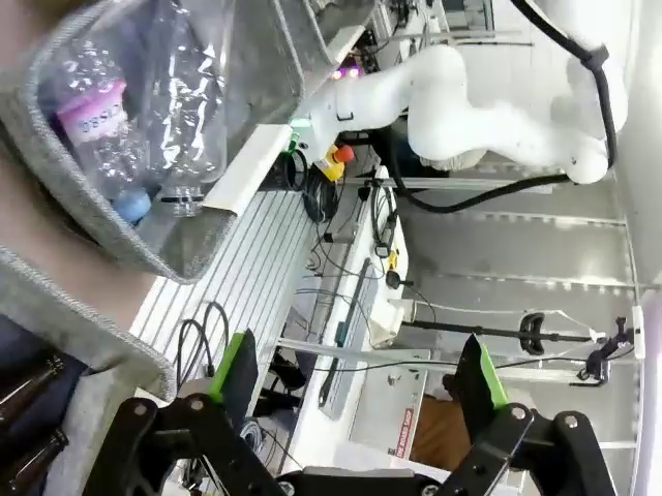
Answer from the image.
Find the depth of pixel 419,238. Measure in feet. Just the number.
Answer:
9.7
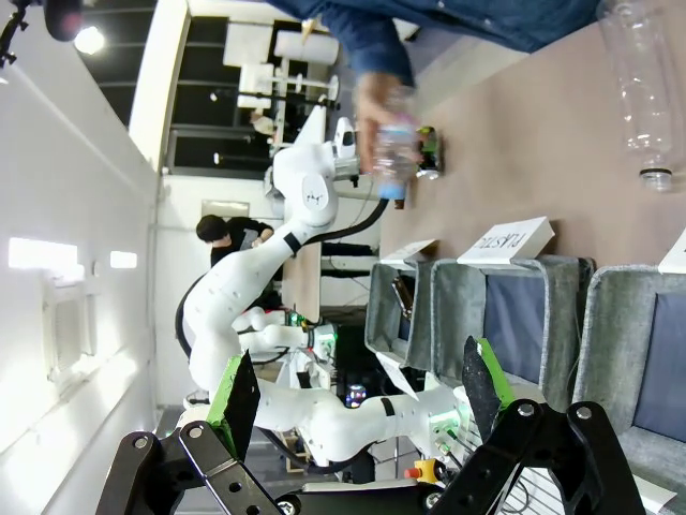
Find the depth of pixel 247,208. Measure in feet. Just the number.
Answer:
19.6
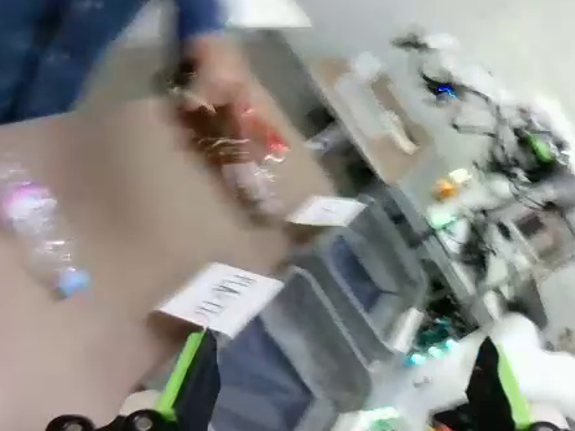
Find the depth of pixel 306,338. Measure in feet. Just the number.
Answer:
2.2
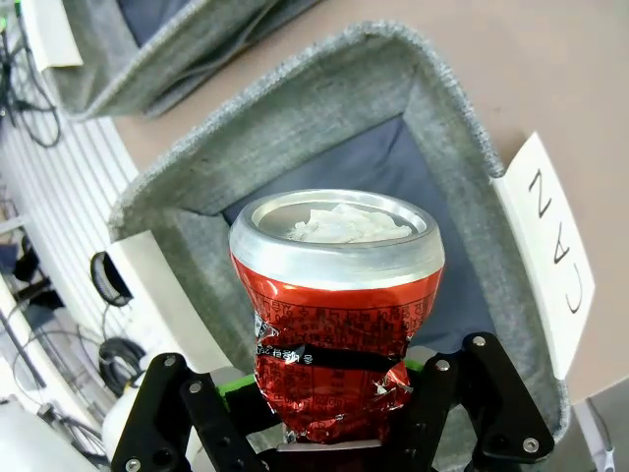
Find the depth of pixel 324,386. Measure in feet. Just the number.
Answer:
0.3
